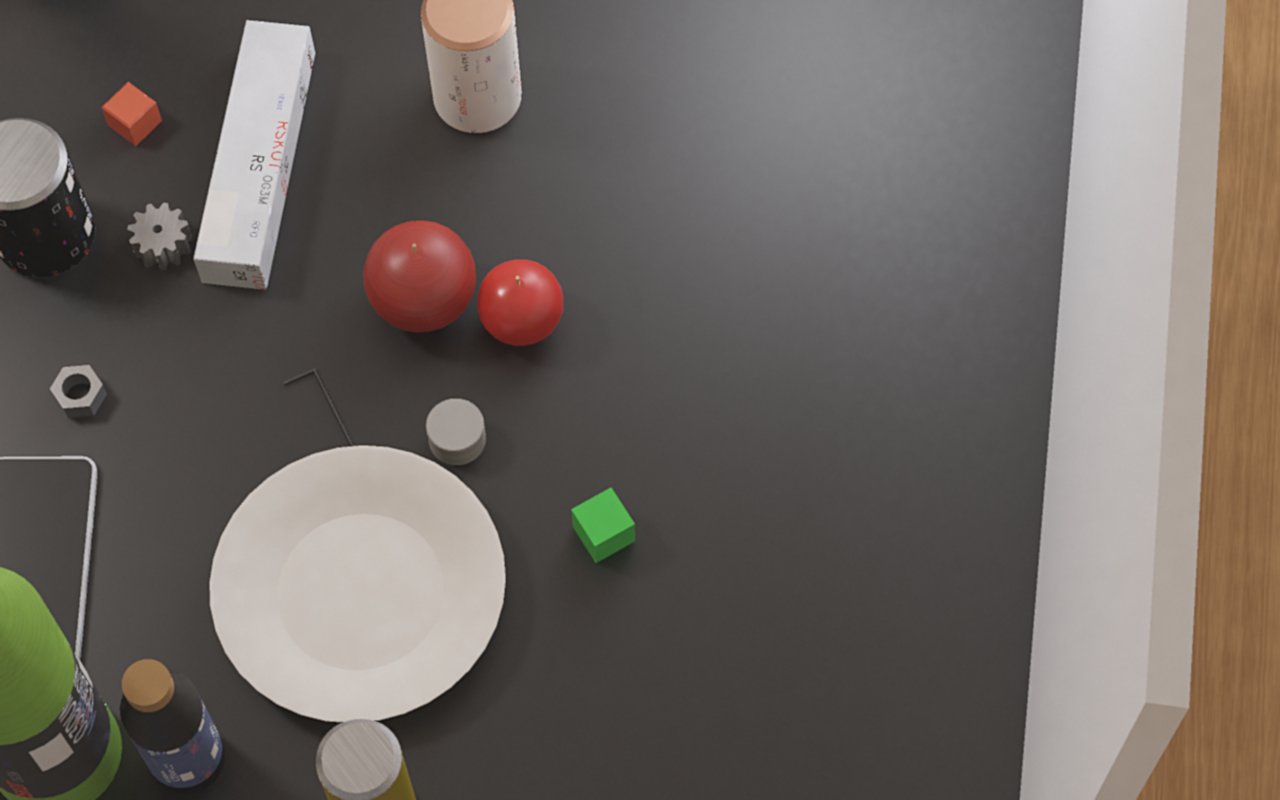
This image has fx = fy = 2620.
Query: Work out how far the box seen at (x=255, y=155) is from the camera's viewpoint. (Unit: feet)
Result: Estimated at 6.3 ft.
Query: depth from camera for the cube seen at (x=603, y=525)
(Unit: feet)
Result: Approximately 5.9 ft.
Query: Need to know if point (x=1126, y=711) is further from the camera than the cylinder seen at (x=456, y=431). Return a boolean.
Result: False
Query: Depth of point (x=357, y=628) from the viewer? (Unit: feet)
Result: 5.9 ft or so.
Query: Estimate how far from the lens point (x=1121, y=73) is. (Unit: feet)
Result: 5.4 ft from the camera.
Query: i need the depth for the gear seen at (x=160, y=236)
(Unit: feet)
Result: 6.2 ft, roughly.
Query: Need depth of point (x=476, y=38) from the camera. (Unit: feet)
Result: 6.1 ft.
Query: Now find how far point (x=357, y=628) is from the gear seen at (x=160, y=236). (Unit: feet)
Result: About 1.1 ft, straight-line.
